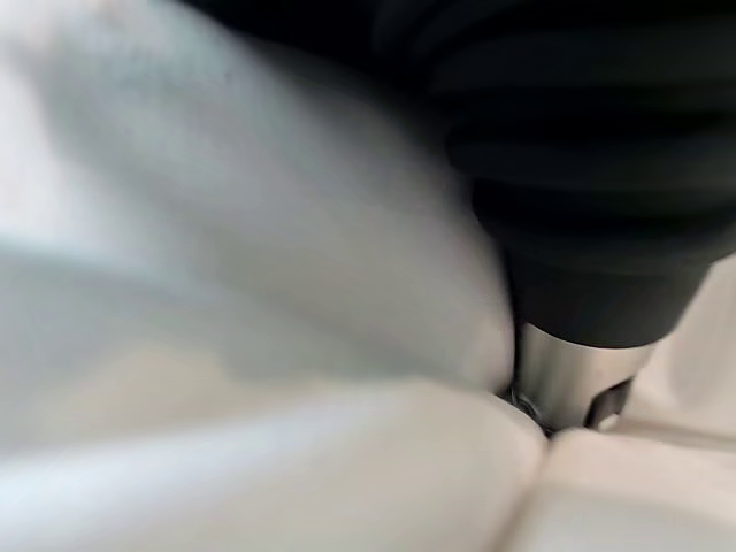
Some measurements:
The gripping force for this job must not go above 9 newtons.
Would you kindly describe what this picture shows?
It is a blurry close-up of pale, smooth surfaces beside a dark ribbed object with a shiny metallic part at its lower end.

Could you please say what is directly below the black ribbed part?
A shiny metallic cylinder

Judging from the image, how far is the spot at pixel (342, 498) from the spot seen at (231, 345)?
approximately 2.1 inches

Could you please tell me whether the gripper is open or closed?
Can't tell from this photo

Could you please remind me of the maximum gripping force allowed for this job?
The maximum gripping force allowed is 9 newtons.

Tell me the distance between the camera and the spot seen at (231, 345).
approximately 3.7 inches

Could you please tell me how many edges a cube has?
Twelve edges

